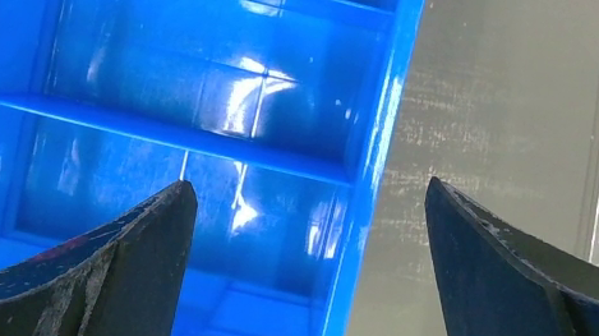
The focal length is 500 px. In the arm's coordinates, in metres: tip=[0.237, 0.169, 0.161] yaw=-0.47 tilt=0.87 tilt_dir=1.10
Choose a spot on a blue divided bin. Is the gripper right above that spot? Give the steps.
Blue divided bin: at (208, 69)
Going straight down, the gripper lands at: (312, 163)
Gap right in the image ≈ -0.061 m
Gap up in the image ≈ 0.051 m
Image right, in the arm's axes = (cos(yaw), sin(yaw)) = (cos(-0.47), sin(-0.47)) = (0.892, -0.453)
Image up, in the arm's axes = (-sin(yaw), cos(yaw)) = (0.453, 0.892)
Move = gap right × image right + gap up × image up = -0.061 × (0.892, -0.453) + 0.051 × (0.453, 0.892) = (-0.031, 0.073) m
Goal = tip + move = (0.237, 0.169) + (-0.031, 0.073) = (0.206, 0.242) m
Length of the move = √((-0.031)² + 0.073²) = 0.079 m
Lined up (within 0.02 m)? 0.079 ≥ 0.02, so no
